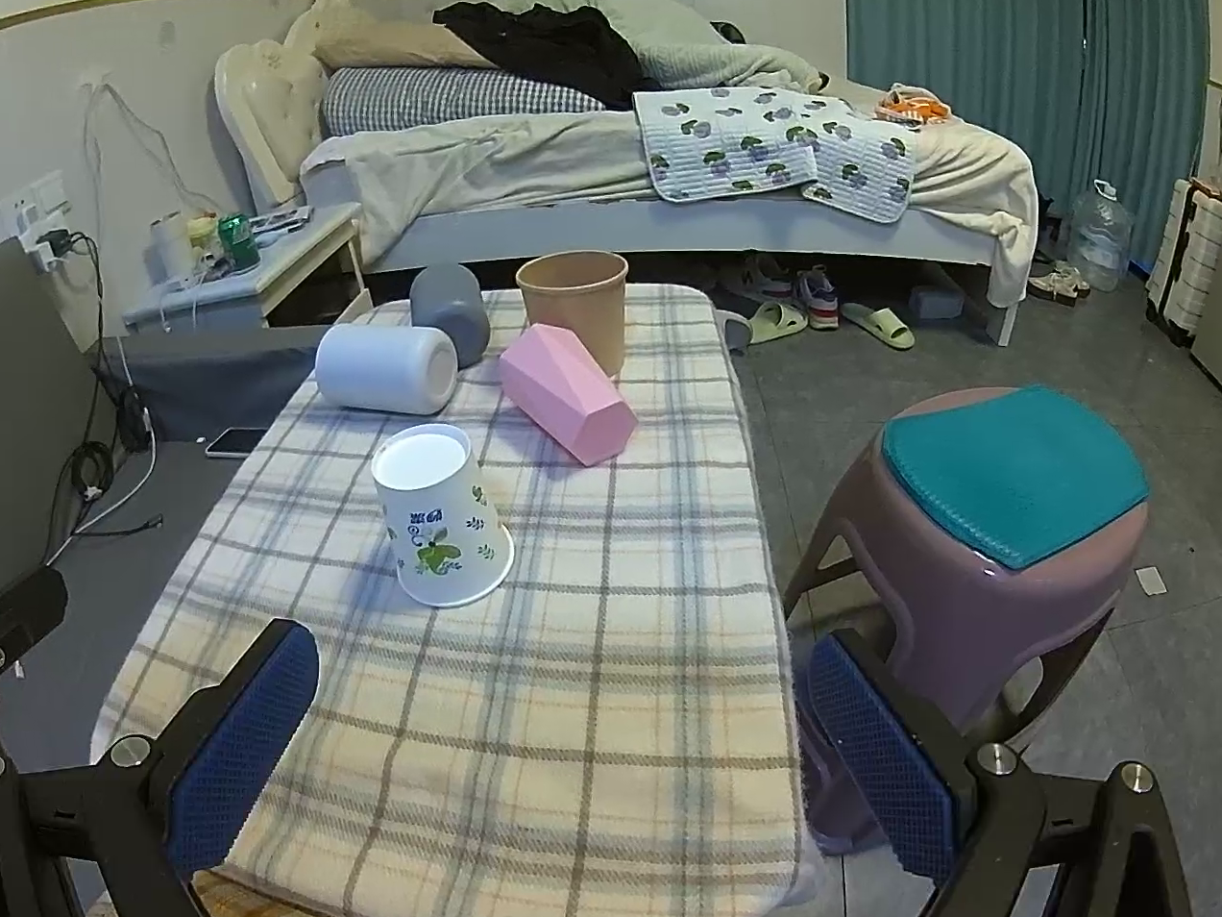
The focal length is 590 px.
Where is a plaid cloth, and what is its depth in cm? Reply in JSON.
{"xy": [557, 776], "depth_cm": 23.5}
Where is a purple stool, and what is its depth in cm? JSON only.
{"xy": [968, 619], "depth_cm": 35.9}
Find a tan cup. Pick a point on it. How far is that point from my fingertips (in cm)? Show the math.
Where the fingertips would meet: pixel (570, 619), depth ≈ 12.9 cm
Tan cup: pixel (568, 289), depth ≈ 42.1 cm
Ahead = object depth - fingertip depth = 42.1 - 12.9 = 29.2 cm
Right of the fingertips ≈ 0.1 cm
Down from the fingertips ≈ -15.8 cm
Distance = √(ahead² + right² + down²) = √(29.2² + 0.1² + (-15.8)²) = 33.2 cm
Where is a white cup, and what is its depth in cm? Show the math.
Location: (451, 546)
Edge pixels: (400, 432), (473, 601)
Apparent size = √((473 - 400)² + (601 - 432)²) = 184 px
Real size ≈ 10.0 cm
Distance = focal length × real size / apparent size = 590 × 10.0 / 184 = 32.1 cm
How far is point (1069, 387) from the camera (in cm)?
122.1
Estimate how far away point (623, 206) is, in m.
1.287
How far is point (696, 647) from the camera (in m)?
0.282
